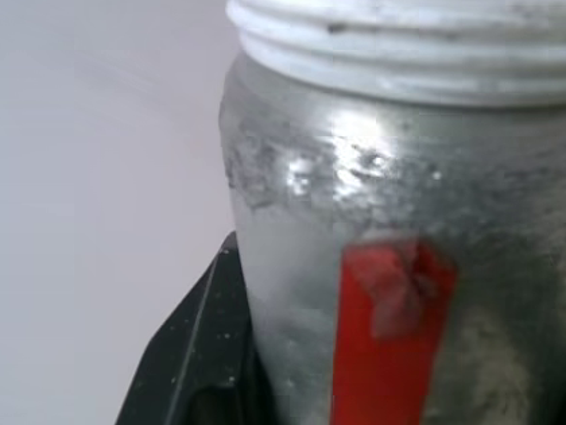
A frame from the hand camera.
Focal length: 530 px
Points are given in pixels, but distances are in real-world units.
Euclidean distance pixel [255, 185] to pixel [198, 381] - 0.022 meters
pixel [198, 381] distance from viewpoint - 0.060 meters
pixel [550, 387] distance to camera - 0.059 meters
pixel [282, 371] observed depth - 0.061 meters
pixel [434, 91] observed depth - 0.050 meters
